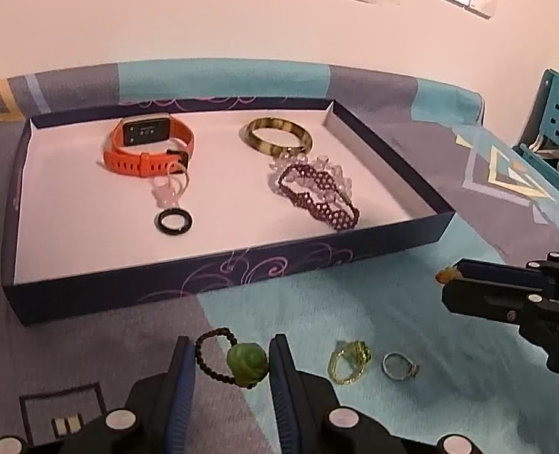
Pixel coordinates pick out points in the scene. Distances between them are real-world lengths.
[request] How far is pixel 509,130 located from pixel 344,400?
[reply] 87.7 centimetres
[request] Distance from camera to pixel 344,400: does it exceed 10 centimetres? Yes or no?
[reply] Yes
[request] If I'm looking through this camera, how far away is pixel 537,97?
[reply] 76.0 centimetres
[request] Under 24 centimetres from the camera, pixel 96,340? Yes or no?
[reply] Yes
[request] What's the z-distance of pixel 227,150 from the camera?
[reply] 31.6 centimetres
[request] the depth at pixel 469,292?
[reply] 17.0 centimetres
